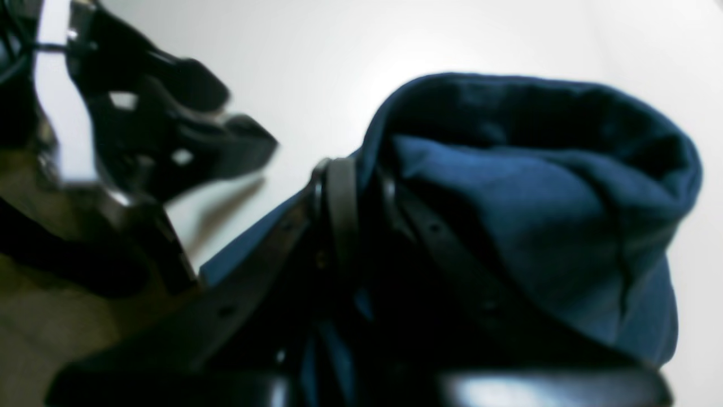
Input: I'd like the distance from the camera to the spot at pixel (717, 385). No need to be exact. Say it as you would aloud.
Output: eight inches
Input: I'm trying to tell which is farther from the camera, the spot at pixel (7, 358) or the spot at pixel (194, 251).
Output: the spot at pixel (7, 358)
Input: From the camera's point of view, is the spot at pixel (52, 338) more than 70 inches away? Return a boolean.
Output: false
Input: Quick one: depth of the spot at pixel (693, 384)? No need to be exact. Say it as you would aloud.
Output: eight inches
Input: From where this photo was taken, how far away is the spot at pixel (351, 120)? No need to be exact. Say it as you would aloud.
Output: nine inches
Input: Camera-to-spot at pixel (277, 117) range? No need to be exact. Say it as you would aloud.
Output: nine inches
